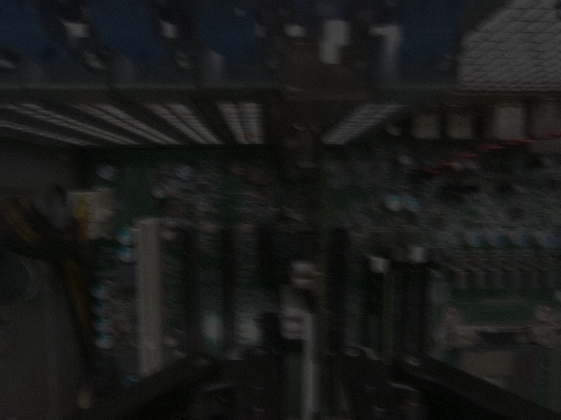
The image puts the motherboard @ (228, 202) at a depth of 188 mm.
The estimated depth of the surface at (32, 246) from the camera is 122 mm.
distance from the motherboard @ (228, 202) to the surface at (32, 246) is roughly 91 mm
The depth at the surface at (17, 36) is 68 mm.
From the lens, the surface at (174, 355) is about 190 mm away.
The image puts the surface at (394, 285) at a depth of 191 mm.
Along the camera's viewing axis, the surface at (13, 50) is 76 mm out.
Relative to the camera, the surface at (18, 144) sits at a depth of 142 mm.
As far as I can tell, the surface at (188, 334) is 190 mm from the camera.
